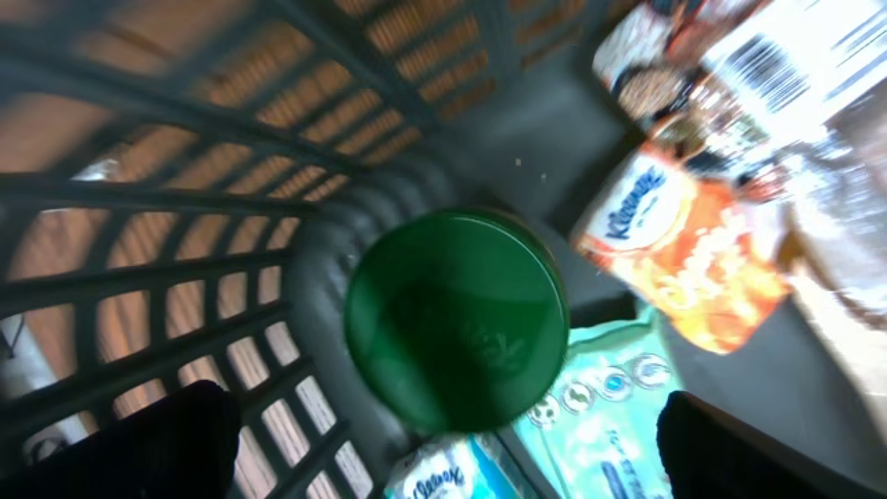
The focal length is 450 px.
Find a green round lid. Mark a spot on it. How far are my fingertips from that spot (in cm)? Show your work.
Where the fingertips would meet: pixel (440, 410), depth ~ 9.5 cm
Green round lid: pixel (458, 323), depth ~ 12.7 cm
Ahead = object depth - fingertip depth = 12.7 - 9.5 = 3.2 cm
Right of the fingertips ~ 0.4 cm
Down from the fingertips ~ -1.3 cm
Total distance = sqrt(ahead**2 + right**2 + down**2) = sqrt(3.2**2 + 0.4**2 + (-1.3)**2) = 3.5 cm
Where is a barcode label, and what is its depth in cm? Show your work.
Pixel: (758, 63)
Edge pixels: (742, 47), (794, 100)
Span in pixels = sqrt((794 - 742)**2 + (100 - 47)**2) = 74 px
Physical span ~ 2.3 cm
Distance from the camera = focal length * physical span / span in pixels = 450 * 2.3 / 74 = 14.0 cm
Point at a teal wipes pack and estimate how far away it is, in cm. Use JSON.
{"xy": [586, 431], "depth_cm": 18.6}
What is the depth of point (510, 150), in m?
0.198
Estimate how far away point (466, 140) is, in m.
0.199
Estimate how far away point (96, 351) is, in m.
0.129
